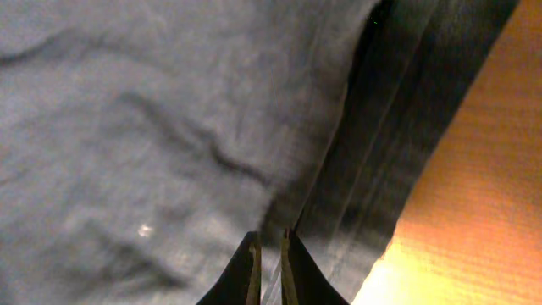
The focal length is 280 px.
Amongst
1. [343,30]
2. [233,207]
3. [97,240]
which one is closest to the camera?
[343,30]

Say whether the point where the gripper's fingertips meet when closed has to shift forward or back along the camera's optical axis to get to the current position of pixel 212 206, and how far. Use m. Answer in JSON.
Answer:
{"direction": "forward", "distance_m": 0.022}

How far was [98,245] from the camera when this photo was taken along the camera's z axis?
139 millimetres

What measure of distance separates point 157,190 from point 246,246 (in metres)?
0.061

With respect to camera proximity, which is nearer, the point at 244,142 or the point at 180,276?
the point at 244,142

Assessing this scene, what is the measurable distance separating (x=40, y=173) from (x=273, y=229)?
11.8 centimetres

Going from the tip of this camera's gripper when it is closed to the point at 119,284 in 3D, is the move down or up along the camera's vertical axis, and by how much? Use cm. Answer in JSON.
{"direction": "down", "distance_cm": 3.3}

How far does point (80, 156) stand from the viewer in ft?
0.419

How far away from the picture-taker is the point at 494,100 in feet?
0.269

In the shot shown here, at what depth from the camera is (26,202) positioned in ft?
0.453

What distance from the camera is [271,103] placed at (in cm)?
10.1

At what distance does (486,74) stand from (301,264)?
77 mm

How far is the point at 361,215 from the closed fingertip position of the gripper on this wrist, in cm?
3.6

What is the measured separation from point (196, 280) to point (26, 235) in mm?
96

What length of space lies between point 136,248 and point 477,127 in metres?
0.148

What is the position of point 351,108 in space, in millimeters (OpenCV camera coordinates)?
(29, -15, 95)

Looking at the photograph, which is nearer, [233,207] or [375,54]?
[375,54]

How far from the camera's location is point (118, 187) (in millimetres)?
128

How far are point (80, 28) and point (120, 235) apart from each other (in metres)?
0.094

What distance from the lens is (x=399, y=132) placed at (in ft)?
0.299

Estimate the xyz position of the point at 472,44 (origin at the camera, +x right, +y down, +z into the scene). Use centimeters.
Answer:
(6.0, -3.1, 7.9)

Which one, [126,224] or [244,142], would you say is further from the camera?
[126,224]

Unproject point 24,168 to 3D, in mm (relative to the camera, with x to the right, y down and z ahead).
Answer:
(-119, 8, 133)

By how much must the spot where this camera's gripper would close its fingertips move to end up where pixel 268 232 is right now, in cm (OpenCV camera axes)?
(0.0, -0.2, 1.6)

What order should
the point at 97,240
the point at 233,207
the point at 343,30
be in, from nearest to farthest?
the point at 343,30 < the point at 233,207 < the point at 97,240

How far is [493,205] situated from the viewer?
0.295 ft

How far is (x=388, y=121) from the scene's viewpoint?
0.091m
